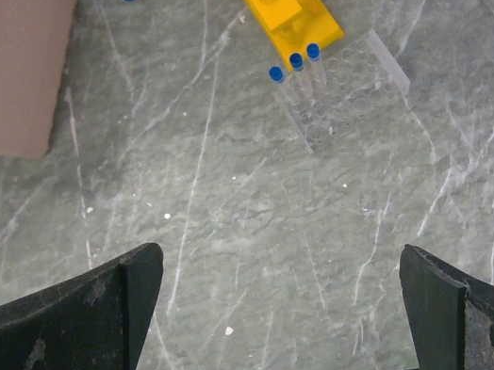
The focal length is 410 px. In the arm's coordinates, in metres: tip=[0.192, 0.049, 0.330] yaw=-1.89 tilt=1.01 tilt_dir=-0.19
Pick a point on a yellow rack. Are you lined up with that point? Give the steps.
Yellow rack: pixel (290, 13)
Going straight down, the gripper lands at: (349, 255)
Gap right in the picture ≈ -0.047 m
Gap up in the picture ≈ 0.240 m
Picture right, in the arm's axes = (cos(yaw), sin(yaw)) = (cos(-1.89), sin(-1.89)) = (-0.314, -0.949)
Picture up, in the arm's axes = (-sin(yaw), cos(yaw)) = (0.949, -0.314)
Move = gap right · picture right + gap up · picture up = -0.047 · (-0.314, -0.949) + 0.240 · (0.949, -0.314) = (0.243, -0.031) m
Goal = tip + move = (0.192, 0.049) + (0.243, -0.031) = (0.435, 0.018) m
Distance to move = √(0.243² + (-0.031)²) = 0.245 m
Lined up (within 0.02 m)? 0.245 ≥ 0.02, so no
